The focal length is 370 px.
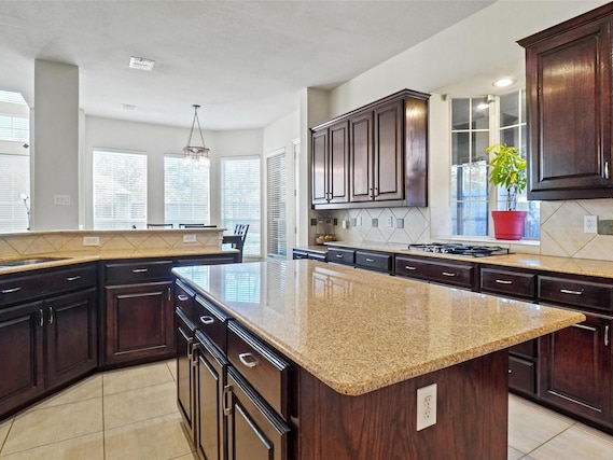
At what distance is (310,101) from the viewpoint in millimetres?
4989

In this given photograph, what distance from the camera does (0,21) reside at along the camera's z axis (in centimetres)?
329

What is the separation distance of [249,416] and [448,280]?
202cm

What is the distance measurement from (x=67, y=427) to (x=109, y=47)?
3.40 metres

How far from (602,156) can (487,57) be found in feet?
4.43

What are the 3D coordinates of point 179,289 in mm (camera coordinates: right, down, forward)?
(-712, 333, 2117)

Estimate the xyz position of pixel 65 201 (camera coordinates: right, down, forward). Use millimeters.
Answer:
(-2698, -314, 4263)

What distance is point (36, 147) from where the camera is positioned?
4100mm

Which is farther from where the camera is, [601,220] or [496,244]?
[496,244]

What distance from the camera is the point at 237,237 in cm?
570

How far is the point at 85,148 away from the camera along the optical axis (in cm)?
630

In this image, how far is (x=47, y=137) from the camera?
4.15 meters

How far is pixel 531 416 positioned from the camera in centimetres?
219

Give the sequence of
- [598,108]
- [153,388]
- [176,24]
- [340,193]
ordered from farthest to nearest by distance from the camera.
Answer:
[340,193], [176,24], [153,388], [598,108]

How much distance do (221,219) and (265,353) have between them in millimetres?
6568

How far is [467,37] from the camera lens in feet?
10.3

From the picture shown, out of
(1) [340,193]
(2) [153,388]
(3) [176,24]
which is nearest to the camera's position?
(2) [153,388]

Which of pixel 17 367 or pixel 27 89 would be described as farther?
pixel 27 89

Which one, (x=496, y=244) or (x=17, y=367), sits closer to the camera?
(x=17, y=367)

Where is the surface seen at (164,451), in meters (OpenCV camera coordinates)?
(-0.75, 1.18, 2.01)

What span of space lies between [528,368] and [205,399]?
77.1 inches

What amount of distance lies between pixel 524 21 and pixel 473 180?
134 centimetres

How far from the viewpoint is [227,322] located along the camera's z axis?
1324mm
